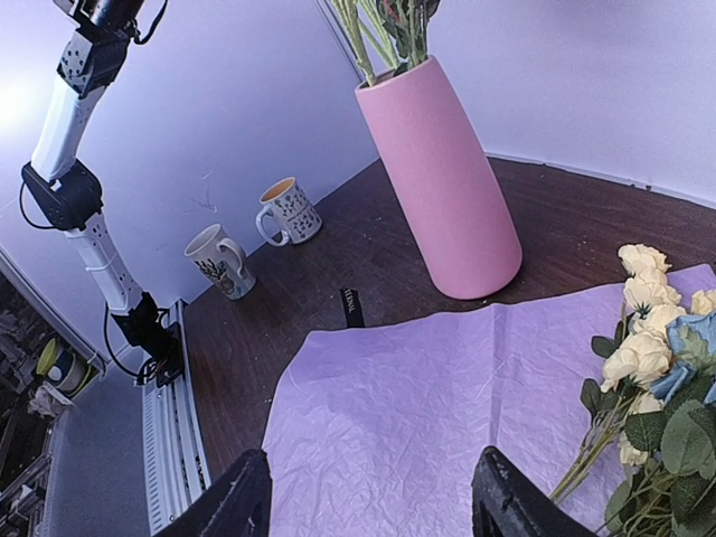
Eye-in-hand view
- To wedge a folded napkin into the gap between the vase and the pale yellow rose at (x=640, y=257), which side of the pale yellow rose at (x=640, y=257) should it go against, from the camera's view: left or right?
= left
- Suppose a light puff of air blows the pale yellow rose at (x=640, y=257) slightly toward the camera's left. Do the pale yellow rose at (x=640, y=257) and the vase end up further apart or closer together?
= closer together
